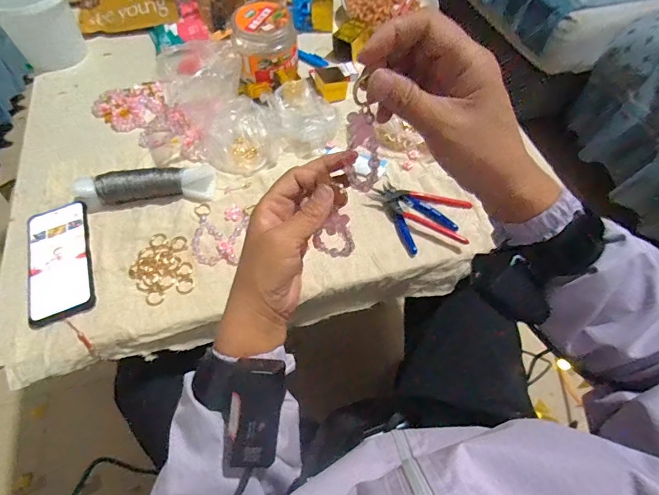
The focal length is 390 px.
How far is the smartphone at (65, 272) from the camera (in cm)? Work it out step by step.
Edge pixels: (53, 209), (62, 319)
Actual size parallel to the image plane ≈ 13.9 cm
Size in pixels = √((62 - 53)² + (319 - 209)²) = 110 px
Distance from the camera = focal length · actual size / size in pixels = 390 · 13.9 / 110 = 49.3 cm
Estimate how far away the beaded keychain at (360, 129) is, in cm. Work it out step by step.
Edge pixels: (366, 67), (360, 190)
Actual size parallel to the image plane ≈ 9.5 cm
Size in pixels = √((366 - 360)² + (190 - 67)²) = 123 px
Distance from the camera = focal length · actual size / size in pixels = 390 · 9.5 / 123 = 30.1 cm
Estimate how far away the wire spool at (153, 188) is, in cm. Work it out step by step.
Edge pixels: (73, 193), (216, 180)
Actual size parallel to the image plane ≈ 20.1 cm
Size in pixels = √((216 - 73)² + (193 - 180)²) = 144 px
Distance from the camera = focal length · actual size / size in pixels = 390 · 20.1 / 144 = 54.4 cm
